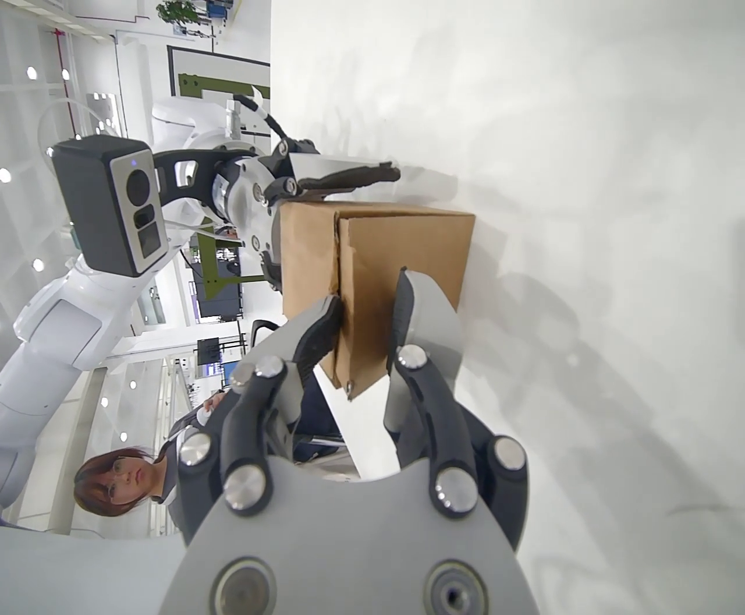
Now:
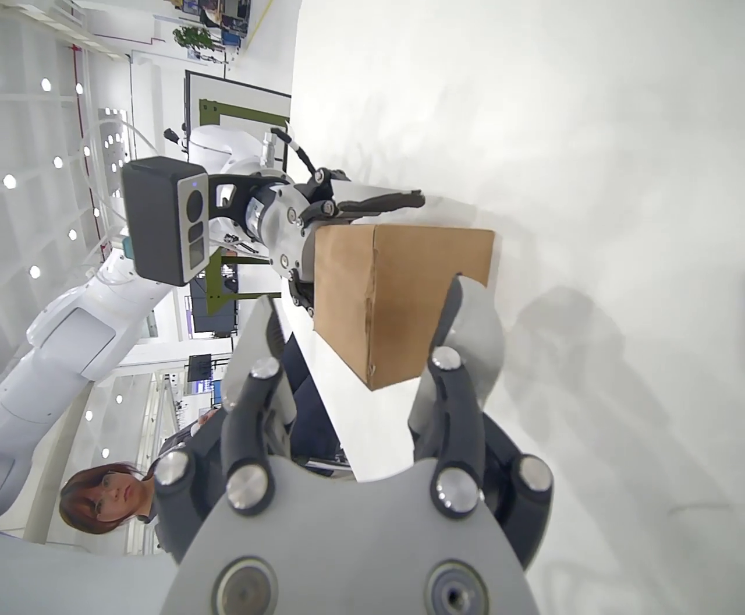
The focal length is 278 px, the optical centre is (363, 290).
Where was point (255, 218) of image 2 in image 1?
[221, 197]
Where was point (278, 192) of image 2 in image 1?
[242, 167]
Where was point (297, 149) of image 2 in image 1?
[265, 117]
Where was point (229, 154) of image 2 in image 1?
[192, 127]
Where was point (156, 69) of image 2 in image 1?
[143, 48]
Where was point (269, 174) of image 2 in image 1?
[235, 147]
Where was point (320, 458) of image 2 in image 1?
[325, 435]
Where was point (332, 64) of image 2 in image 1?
[306, 23]
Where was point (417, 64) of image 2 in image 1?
[391, 13]
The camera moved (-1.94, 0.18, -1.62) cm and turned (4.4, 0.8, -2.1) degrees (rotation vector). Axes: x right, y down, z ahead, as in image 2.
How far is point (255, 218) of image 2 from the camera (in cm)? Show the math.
Same point in image 1: (221, 197)
Lens distortion: small
With the camera's turn undone = (221, 197) rotated by (-4.4, -0.8, 2.1) degrees = (222, 215)
Shift in x = 222 - 255 = -33 px
Pixels from centre = 222 - 363 = -141 px
Depth = (focal length × move right - pixels from centre × move ahead) / shift = (278 × (-1.94) - (-141) × (-1.62)) / (-33) = (-539.32 - 228.42) / (-33) = -767.74 / (-33) = 23.3 cm
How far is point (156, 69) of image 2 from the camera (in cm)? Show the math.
Same point in image 1: (143, 48)
Lens distortion: too large to triangulate
Estimated depth ≈ 485.8 cm
